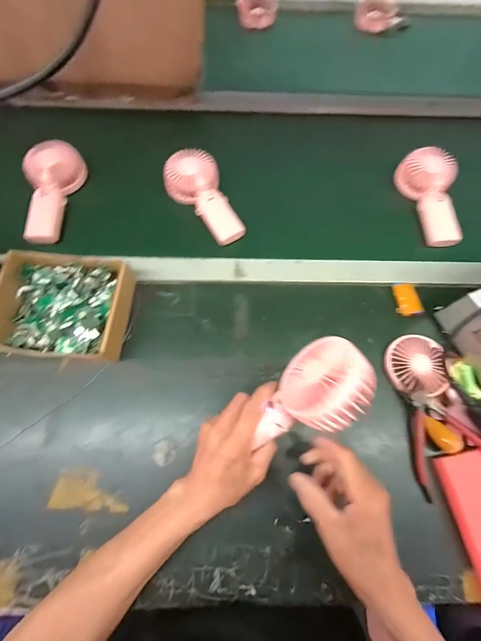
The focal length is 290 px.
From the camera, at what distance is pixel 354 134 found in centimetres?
69.7

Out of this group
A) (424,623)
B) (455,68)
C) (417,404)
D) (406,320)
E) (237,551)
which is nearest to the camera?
(424,623)

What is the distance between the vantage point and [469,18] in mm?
725

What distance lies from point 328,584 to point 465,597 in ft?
0.510

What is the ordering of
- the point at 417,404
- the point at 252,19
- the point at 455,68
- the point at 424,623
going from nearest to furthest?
the point at 424,623, the point at 417,404, the point at 252,19, the point at 455,68

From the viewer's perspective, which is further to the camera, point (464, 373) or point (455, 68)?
point (455, 68)

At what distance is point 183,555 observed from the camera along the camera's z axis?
0.346 m

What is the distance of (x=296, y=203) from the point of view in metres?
0.776

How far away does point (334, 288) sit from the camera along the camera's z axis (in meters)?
0.457

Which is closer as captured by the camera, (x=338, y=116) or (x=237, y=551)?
(x=237, y=551)

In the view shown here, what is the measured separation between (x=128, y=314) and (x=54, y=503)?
0.809 feet

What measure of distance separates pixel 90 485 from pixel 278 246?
0.672m

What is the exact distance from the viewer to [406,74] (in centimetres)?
79.3

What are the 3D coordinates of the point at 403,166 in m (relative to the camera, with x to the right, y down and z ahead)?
(0.291, -0.276, 0.525)

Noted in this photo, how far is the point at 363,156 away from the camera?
70.9 cm

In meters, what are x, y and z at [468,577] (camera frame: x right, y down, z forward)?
(0.264, 0.298, 0.341)

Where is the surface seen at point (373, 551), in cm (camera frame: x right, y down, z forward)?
(11.7, 20.4, 25.9)

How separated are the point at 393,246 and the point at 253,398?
623 mm

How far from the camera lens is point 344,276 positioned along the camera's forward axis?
47.0 centimetres

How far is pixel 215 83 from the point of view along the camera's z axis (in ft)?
2.481

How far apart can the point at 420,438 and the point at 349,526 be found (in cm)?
18.2

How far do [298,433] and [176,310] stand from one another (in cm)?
24.6

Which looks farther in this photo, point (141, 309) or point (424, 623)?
point (141, 309)
